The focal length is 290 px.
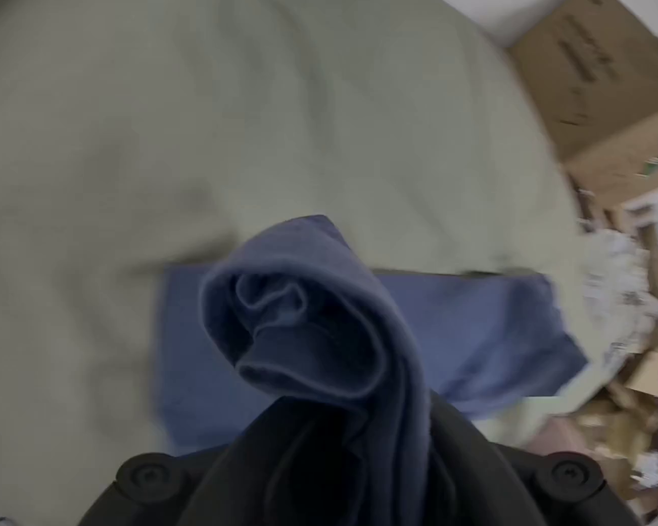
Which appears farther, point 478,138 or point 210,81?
point 478,138

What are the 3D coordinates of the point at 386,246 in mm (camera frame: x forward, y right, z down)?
(253, 52, -14)

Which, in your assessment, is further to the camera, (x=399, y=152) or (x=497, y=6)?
(x=497, y=6)

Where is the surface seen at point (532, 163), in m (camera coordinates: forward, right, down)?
(0.490, 0.438, -0.211)

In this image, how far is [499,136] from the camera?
1.429ft

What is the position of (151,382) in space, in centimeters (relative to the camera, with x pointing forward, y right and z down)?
(15.3, -11.4, 7.7)

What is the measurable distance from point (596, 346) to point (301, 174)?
765 millimetres

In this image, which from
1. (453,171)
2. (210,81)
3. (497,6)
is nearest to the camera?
(210,81)

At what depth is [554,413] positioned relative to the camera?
1.146 feet

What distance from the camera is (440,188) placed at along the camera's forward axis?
30.9cm

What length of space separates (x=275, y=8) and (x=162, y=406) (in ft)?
1.463

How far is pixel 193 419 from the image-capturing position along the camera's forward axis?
15.9 cm

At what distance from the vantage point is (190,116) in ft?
0.666

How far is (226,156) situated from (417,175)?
199 millimetres

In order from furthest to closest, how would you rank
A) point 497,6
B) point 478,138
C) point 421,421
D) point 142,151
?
point 497,6, point 478,138, point 142,151, point 421,421

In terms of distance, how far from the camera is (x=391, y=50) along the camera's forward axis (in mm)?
354

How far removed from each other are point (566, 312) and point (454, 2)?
3.309ft

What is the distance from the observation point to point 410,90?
1.115 ft

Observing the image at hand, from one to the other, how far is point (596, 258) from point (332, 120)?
2.343 ft

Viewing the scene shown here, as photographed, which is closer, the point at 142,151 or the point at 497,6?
the point at 142,151

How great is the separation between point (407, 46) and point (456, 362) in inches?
19.08

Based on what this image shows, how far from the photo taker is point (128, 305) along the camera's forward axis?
158mm

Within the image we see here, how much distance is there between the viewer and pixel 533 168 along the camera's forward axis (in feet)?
1.582
